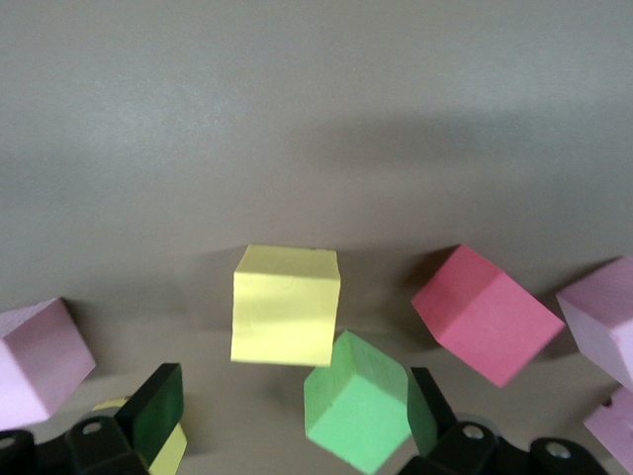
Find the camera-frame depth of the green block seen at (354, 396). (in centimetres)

~25.3 cm

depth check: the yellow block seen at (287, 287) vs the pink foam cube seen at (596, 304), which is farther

the pink foam cube

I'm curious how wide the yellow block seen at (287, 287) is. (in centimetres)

~6.3 cm

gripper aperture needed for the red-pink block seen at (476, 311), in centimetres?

~5.8 cm

